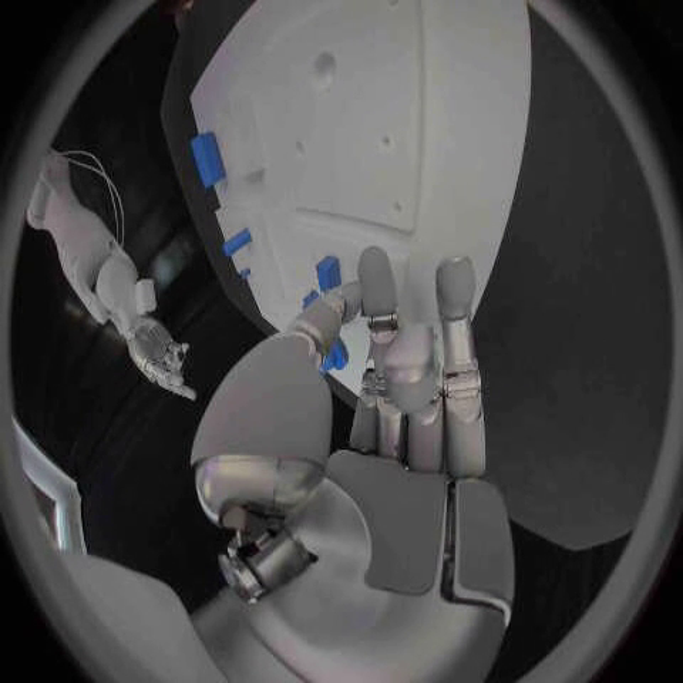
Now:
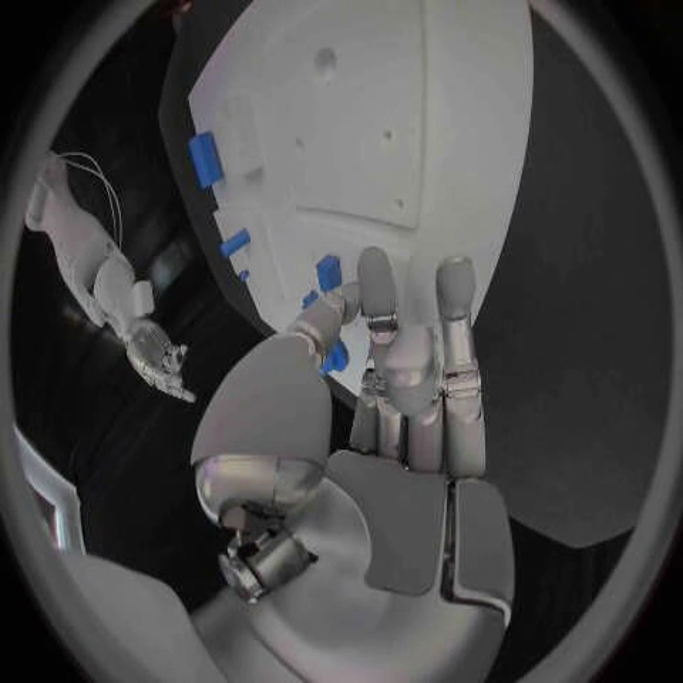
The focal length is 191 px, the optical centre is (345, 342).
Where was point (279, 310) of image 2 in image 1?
[280, 309]
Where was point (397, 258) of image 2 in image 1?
[396, 258]
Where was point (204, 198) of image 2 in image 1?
[206, 197]
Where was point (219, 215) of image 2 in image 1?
[221, 214]
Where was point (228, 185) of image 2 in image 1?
[230, 185]
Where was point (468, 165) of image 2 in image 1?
[466, 168]
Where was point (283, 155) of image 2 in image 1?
[284, 157]
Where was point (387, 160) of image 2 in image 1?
[386, 162]
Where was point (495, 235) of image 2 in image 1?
[493, 237]
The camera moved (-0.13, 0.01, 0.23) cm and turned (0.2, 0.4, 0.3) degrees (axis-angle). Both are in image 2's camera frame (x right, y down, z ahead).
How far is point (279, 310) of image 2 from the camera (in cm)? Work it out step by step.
In image 1: (280, 309)
Lens distortion: small
Without the rotation = (280, 309) rotated by (-0.2, -0.4, -0.3) degrees = (278, 310)
Shift in x = 278 - 279 = -1 px, too small to triangulate
Estimated depth: about 30.2 cm
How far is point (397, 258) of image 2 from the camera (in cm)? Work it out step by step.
In image 1: (396, 258)
Lens distortion: too large to triangulate
Estimated depth: about 11.4 cm
